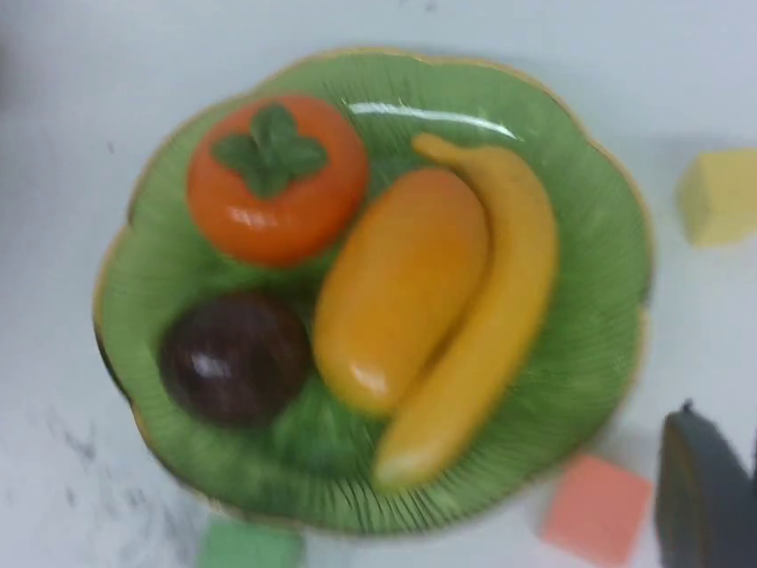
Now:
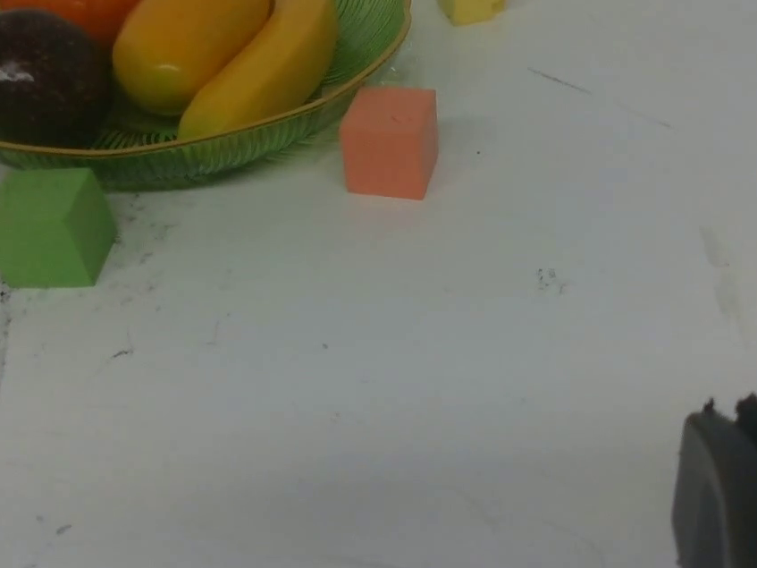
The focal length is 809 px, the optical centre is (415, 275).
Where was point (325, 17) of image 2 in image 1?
[548, 288]
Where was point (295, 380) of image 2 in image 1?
out of view
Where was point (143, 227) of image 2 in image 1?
[330, 547]
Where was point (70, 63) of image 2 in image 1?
[270, 380]
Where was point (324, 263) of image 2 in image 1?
out of view
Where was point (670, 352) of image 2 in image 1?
out of view
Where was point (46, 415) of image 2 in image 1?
out of view
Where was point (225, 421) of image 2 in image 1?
out of view
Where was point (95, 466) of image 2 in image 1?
out of view
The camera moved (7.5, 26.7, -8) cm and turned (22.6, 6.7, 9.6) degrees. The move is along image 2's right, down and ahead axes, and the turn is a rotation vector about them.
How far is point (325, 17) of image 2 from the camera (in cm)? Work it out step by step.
In image 1: (548, 288)
Lens distortion: small
Without the rotation = (548, 288) rotated by (-22.6, -6.7, -9.6) degrees = (487, 606)
Disparity in y = 606 - 17 = 589 px
Pixels from centre = 606 - 275 = 331 px
Depth = (focal length * move down - pixels from centre * move ahead) / disparity = (809 * 26.7 - 331 * (-8)) / 589 = (21600.3 - (-2648)) / 589 = 24248.3 / 589 = 41.2 cm
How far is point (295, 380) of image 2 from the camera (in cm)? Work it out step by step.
In image 1: out of view, so can't triangulate
Estimated depth ~ 28.4 cm
